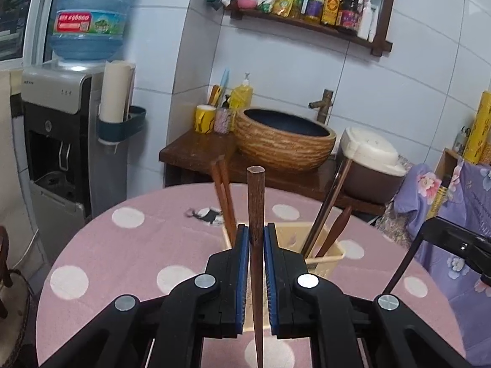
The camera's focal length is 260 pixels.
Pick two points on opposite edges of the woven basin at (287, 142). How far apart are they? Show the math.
Physical size ~ 33.9 cm
Opposite edges: (234, 130), (330, 152)
Size in pixels = sqrt((330 - 234)**2 + (152 - 130)**2) = 98 px
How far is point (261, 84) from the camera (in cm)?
115.1
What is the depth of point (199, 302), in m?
0.066
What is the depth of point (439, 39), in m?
0.936
